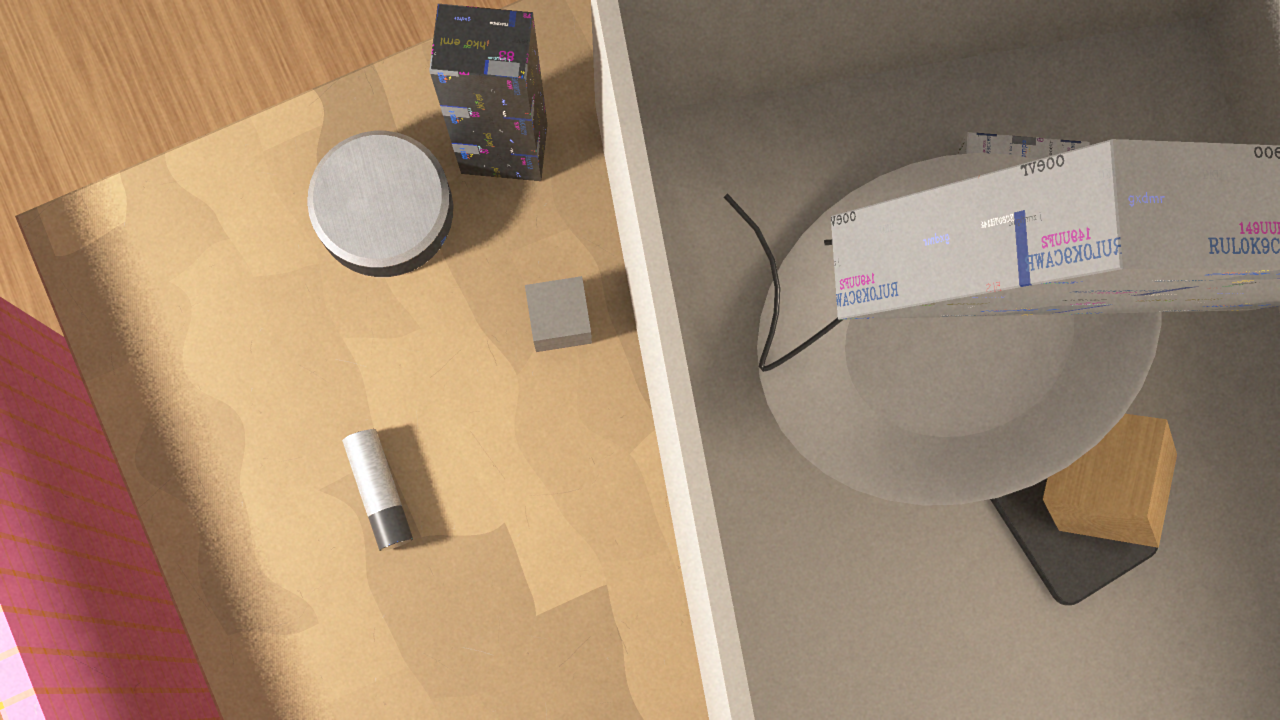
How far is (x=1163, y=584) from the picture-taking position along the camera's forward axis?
1035 millimetres

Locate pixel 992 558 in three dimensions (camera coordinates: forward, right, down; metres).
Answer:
(1.036, 0.210, 0.118)

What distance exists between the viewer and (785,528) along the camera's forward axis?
1.038m

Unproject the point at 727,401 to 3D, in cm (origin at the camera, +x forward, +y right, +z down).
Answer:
(105.2, 5.3, 2.5)

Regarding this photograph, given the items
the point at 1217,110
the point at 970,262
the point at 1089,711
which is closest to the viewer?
the point at 970,262

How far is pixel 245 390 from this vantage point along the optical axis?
1053 mm

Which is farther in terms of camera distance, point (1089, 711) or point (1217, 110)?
point (1217, 110)

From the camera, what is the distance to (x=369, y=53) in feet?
5.948

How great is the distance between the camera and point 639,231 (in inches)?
33.48

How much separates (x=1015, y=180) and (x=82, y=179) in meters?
1.281

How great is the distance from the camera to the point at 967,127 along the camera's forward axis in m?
1.086

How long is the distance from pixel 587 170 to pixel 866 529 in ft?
0.916

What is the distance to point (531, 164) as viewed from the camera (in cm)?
104.5

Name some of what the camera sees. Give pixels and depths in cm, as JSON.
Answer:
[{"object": "can", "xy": [380, 203], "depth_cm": 104.0}, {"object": "cube", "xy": [558, 314], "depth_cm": 102.9}]

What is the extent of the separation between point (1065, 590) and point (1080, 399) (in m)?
0.134

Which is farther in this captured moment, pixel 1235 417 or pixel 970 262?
pixel 1235 417

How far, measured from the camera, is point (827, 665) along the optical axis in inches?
40.30

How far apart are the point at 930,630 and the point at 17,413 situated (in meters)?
0.597
